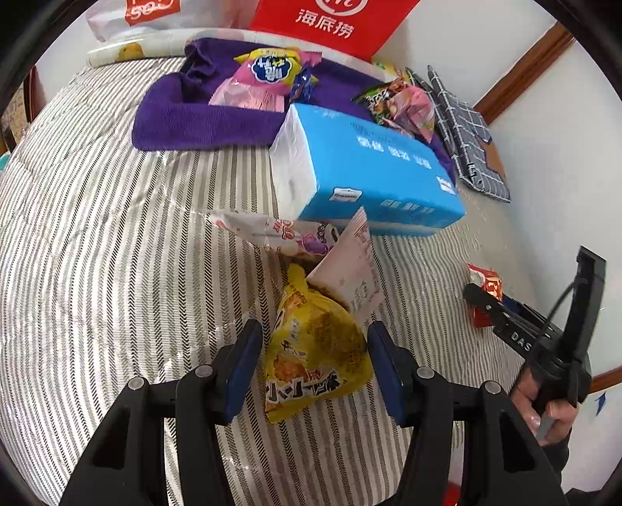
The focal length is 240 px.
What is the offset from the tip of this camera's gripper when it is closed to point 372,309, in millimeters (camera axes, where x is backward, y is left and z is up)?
(-37, -41, 3)

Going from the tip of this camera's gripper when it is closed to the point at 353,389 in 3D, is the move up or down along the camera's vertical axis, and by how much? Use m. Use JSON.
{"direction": "down", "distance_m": 0.034}

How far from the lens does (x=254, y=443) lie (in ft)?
0.345

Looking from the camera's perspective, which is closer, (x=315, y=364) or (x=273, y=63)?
(x=315, y=364)

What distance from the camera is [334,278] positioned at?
12.1 centimetres

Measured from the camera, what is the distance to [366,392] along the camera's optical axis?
143mm

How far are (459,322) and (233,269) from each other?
0.216 m

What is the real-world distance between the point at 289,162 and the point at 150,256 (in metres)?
0.108

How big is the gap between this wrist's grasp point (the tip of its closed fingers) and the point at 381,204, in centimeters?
8.6

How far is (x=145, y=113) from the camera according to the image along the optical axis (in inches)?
4.76

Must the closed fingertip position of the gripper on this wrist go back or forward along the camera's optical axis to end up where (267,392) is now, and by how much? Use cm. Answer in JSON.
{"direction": "back", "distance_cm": 1.8}

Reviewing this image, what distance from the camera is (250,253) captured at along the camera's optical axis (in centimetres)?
14.8

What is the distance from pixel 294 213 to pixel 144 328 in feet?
0.373

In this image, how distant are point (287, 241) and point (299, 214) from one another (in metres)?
0.023

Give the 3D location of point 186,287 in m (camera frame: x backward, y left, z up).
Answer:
(-0.124, 0.075, -0.013)

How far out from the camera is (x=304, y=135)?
12.8 cm

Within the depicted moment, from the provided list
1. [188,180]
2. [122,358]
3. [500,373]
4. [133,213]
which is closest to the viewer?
[122,358]

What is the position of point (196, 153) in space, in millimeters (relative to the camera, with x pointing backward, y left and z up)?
(-161, 97, 90)

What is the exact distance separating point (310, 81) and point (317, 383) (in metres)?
0.240

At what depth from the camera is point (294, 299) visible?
0.111 metres

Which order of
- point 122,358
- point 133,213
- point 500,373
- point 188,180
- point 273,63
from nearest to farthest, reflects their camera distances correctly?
point 122,358, point 133,213, point 188,180, point 273,63, point 500,373

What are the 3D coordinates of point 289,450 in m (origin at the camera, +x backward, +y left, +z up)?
(-0.110, 0.016, -0.110)

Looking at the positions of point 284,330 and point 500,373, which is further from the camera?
point 500,373

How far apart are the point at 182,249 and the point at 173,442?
0.381ft

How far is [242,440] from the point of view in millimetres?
104

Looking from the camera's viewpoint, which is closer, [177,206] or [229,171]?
[177,206]

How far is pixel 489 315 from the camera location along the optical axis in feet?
0.595
